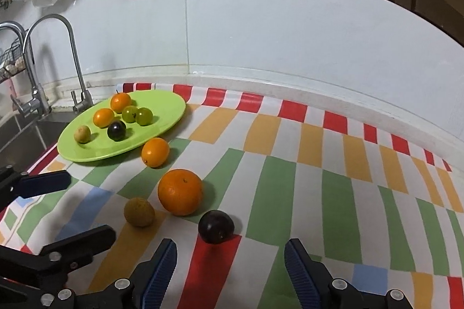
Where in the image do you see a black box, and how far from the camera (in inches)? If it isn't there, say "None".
None
How wide is the dark plum at x=216, y=226, so I know how far to open the claw? Report lengths in inches. Number only. If it isn't there, say "None".
1.1
Locate a green plate and estimate the distance from the camera (inches). If it isn't there, say "None".
x=165, y=110, 12.4 in
Locate a tan round fruit with one point. If it isn't there, say "None".
x=138, y=212
